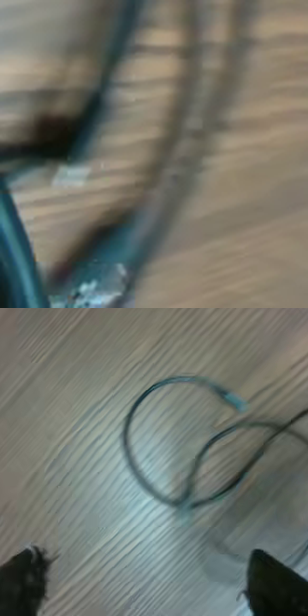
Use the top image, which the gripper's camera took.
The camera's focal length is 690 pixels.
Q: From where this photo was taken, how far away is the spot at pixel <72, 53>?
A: 0.214 m
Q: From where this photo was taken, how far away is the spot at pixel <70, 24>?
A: 0.211 m
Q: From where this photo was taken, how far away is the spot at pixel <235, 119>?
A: 0.262 m
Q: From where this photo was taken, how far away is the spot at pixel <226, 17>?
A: 0.249 m
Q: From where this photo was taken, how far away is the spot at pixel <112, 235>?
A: 0.239 m
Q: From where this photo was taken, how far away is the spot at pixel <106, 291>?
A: 0.244 m
